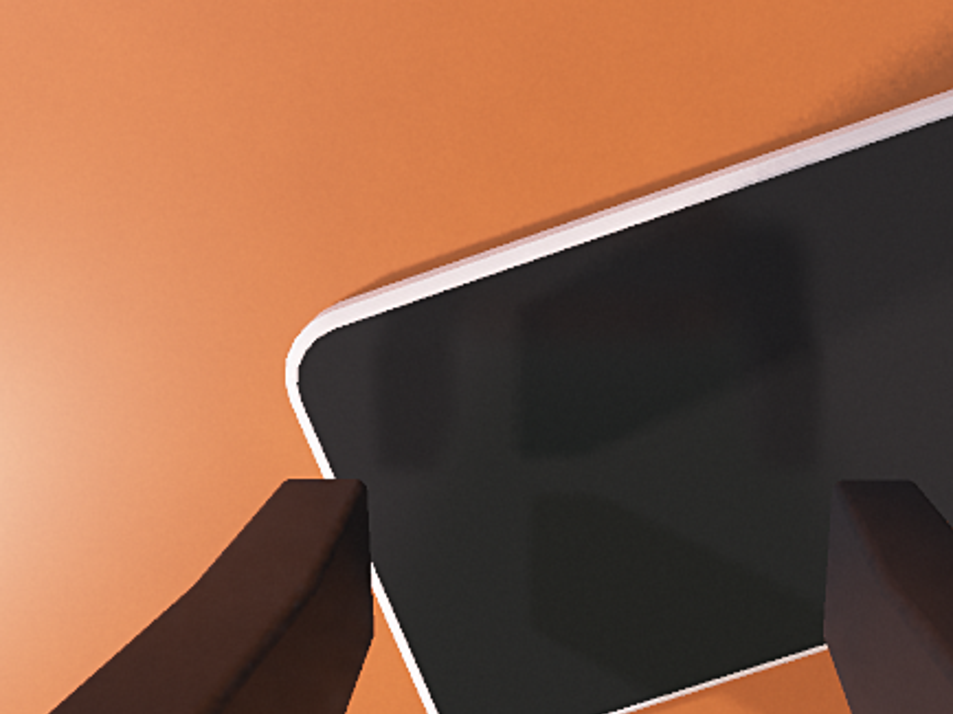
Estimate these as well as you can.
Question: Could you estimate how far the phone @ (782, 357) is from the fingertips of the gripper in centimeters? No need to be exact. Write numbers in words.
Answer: Four centimetres.

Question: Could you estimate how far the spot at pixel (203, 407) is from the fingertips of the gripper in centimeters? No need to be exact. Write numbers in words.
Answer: Six centimetres.

